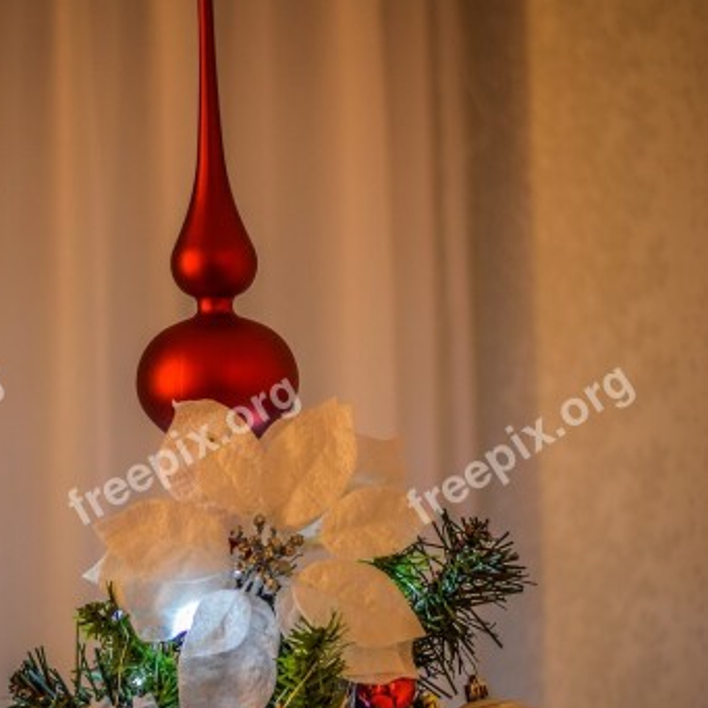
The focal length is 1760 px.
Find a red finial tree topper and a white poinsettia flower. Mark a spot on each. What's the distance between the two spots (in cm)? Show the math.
Red finial tree topper: at (212, 275), depth ≈ 107.7 cm
White poinsettia flower: at (264, 551), depth ≈ 88.2 cm
Difference in the image plane ≈ 16.8 cm
Depth difference = 107.7 - 88.2 = 19.5 cm
Straight-line distance = √(difference in the image plane² + depth difference²) = √(16.8² + 19.5²) = 25.7 cm
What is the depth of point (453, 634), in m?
0.92
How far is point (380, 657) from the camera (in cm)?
85.3
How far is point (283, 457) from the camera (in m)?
0.87
